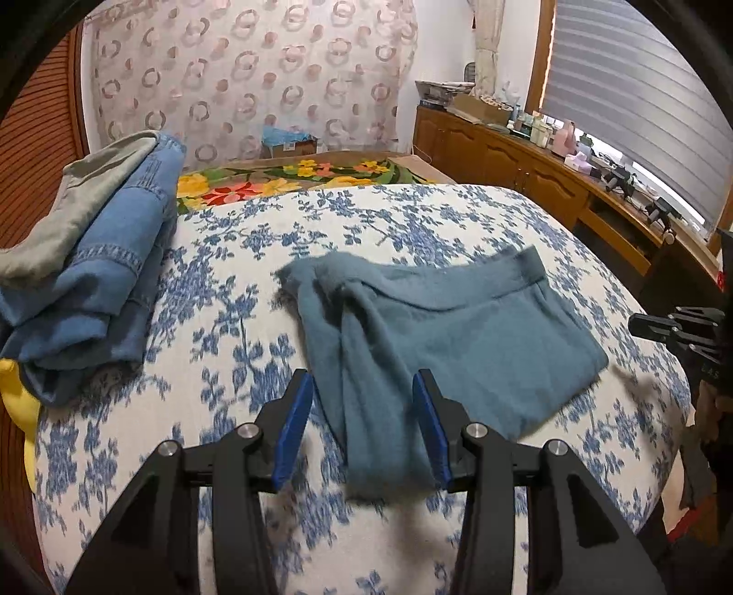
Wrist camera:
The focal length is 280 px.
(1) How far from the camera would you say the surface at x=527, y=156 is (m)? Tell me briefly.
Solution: 1.138 m or so.
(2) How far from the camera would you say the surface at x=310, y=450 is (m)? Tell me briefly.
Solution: 0.135 m or so.
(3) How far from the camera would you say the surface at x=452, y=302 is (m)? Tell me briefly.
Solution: 0.193 m or so.
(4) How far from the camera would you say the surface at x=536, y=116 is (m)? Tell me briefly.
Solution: 1.305 m or so.
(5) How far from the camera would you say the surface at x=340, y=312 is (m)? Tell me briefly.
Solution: 0.170 m or so.
